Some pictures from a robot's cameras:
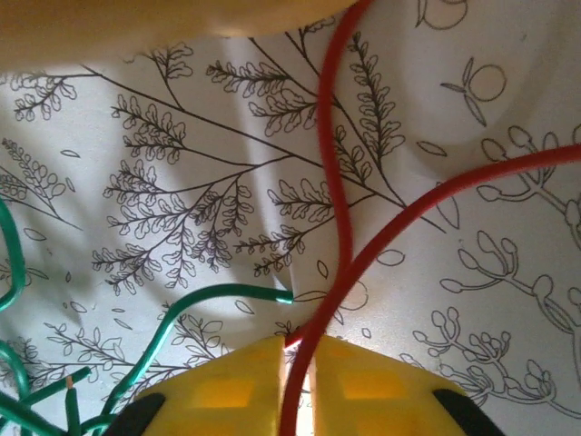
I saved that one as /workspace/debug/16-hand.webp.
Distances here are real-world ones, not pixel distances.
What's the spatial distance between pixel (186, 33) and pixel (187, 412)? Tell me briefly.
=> Between pixel (186, 33) and pixel (187, 412), the distance is 7.3 cm.
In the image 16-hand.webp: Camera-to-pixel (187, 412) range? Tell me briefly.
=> From the lens, pixel (187, 412) is about 5.9 cm away.
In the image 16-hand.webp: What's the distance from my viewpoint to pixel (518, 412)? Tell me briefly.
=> The z-distance from the camera to pixel (518, 412) is 9.1 cm.
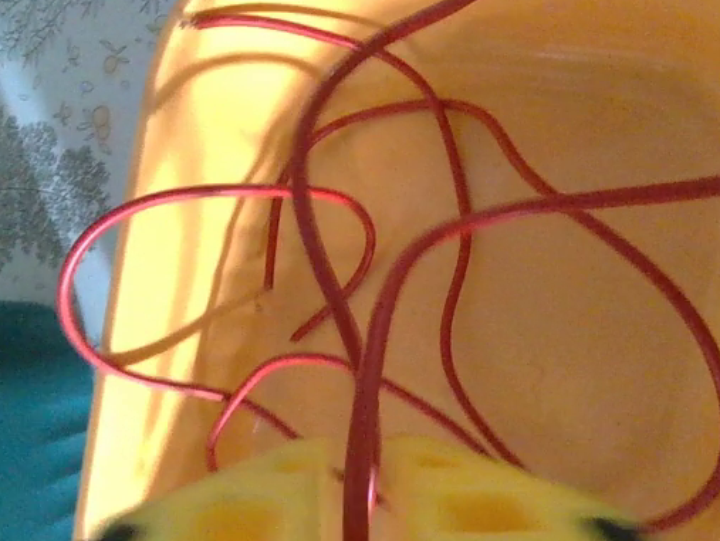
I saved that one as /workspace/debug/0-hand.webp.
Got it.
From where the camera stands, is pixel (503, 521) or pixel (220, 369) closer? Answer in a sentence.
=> Measured from the camera, the closer of pixel (503, 521) and pixel (220, 369) is pixel (503, 521).
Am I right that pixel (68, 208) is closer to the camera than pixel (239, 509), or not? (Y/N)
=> N
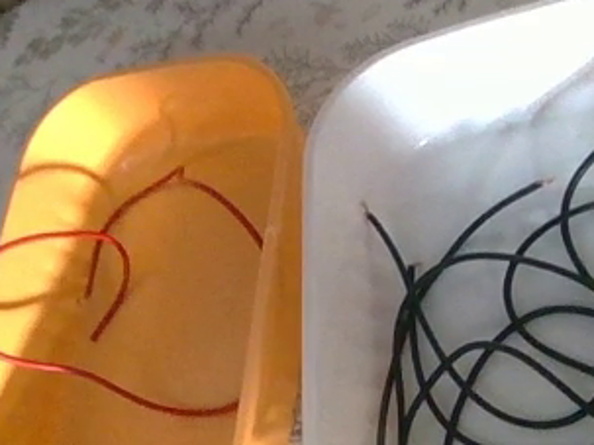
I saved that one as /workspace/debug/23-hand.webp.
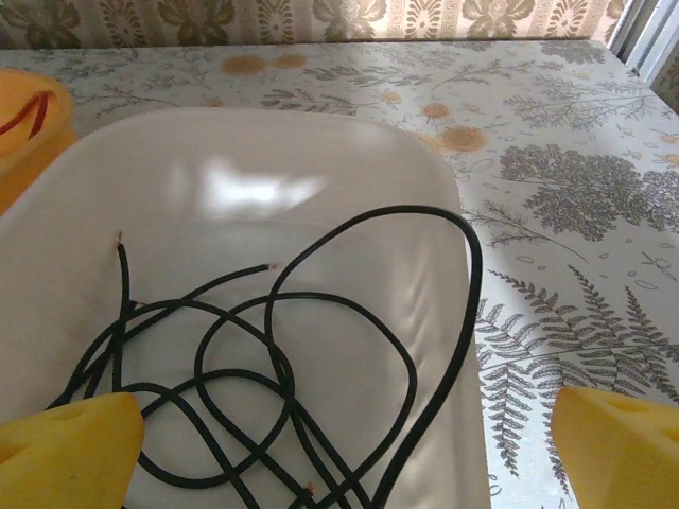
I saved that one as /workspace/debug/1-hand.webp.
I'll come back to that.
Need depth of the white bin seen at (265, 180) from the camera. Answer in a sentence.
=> In camera coordinates, the white bin seen at (265, 180) has a depth of 21.6 cm.
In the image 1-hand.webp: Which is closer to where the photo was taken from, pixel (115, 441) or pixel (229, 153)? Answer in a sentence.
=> Pixel (115, 441) and pixel (229, 153) differ in depth, and the closer of them is pixel (115, 441).
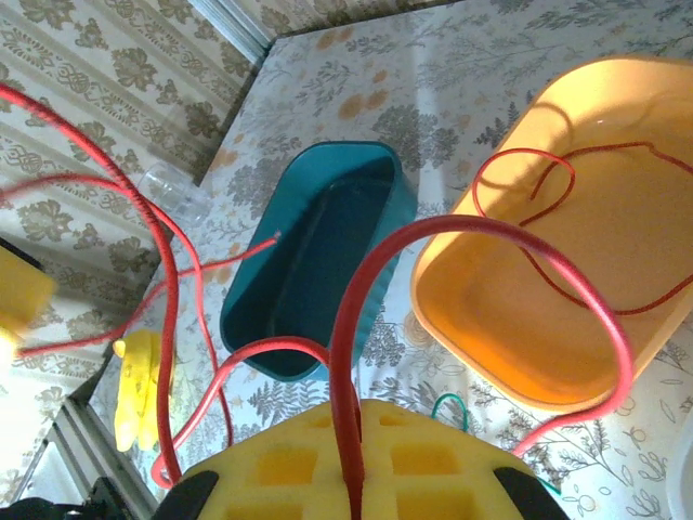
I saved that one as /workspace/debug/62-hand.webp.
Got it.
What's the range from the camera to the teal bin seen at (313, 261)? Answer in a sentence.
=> The teal bin seen at (313, 261) is at a depth of 48.9 cm.
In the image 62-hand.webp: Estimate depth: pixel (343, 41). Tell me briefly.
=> The camera is separated from pixel (343, 41) by 63.6 cm.
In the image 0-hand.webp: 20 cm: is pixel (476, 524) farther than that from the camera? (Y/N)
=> N
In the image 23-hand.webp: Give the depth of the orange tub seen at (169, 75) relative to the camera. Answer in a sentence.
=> The distance between the lens and the orange tub seen at (169, 75) is 37.7 cm.
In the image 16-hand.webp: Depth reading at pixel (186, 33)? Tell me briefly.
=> Pixel (186, 33) appears at a camera distance of 7.4 cm.
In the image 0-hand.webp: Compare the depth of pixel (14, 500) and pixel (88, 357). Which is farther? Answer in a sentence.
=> As for pixel (14, 500) and pixel (88, 357), the farther away is pixel (14, 500).
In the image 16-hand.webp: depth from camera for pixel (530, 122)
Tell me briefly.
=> The distance between the lens and pixel (530, 122) is 7.0 cm.
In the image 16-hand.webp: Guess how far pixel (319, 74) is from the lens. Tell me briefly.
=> The camera depth at pixel (319, 74) is 7.3 cm.
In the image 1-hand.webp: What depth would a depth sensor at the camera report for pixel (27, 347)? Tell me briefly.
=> Pixel (27, 347) lies at roughly 15.8 cm from the camera.
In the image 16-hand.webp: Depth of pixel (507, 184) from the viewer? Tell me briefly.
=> Pixel (507, 184) is at a depth of 7.4 cm.
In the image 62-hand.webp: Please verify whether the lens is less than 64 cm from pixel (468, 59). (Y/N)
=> Y
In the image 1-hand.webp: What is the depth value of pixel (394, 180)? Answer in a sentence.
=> Relative to the camera, pixel (394, 180) sits at a depth of 18.1 cm.
